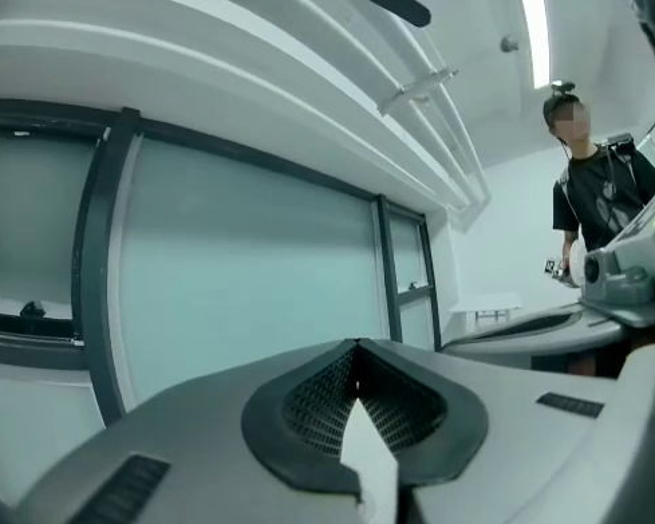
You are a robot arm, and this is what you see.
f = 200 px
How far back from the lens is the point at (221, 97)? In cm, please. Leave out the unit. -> 54.2
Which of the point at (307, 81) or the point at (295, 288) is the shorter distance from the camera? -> point at (307, 81)
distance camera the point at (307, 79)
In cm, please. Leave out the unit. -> 68.2
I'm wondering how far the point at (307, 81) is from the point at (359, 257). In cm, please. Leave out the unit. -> 108.5
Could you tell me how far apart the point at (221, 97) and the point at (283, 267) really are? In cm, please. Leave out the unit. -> 75.7
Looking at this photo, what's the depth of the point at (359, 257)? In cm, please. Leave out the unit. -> 139.8
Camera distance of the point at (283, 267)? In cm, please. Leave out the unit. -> 99.9
